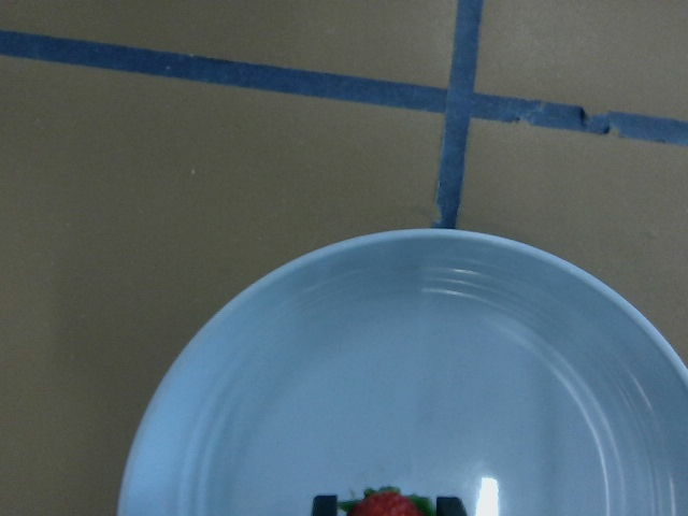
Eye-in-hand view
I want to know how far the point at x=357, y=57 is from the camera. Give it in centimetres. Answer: 18.9 centimetres, roughly.
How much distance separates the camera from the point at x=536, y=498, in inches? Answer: I'd estimate 7.1 inches.
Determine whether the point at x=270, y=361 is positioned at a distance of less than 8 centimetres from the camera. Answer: Nope
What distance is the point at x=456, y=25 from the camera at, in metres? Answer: The depth is 0.190 metres.
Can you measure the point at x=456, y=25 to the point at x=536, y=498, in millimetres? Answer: Estimated: 179 millimetres.
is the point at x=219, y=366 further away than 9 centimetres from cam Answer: Yep
